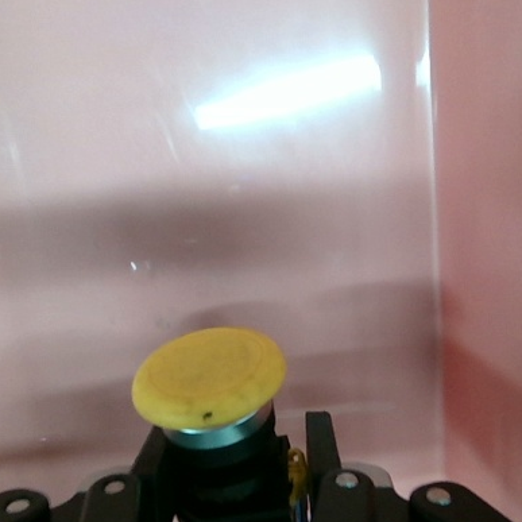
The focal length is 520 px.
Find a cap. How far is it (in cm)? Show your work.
Pixel: (209, 375)
Endpoints: (132, 402), (284, 357)
Span in pixels = √((284 - 132)² + (402 - 357)²) = 159 px
Real span ≈ 4.1 cm
Depth = focal length × real span / span in pixels = 520 × 4.1 / 159 = 13.4 cm
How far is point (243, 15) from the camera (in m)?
0.180
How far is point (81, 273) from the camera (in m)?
0.197
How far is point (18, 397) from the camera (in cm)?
20.7
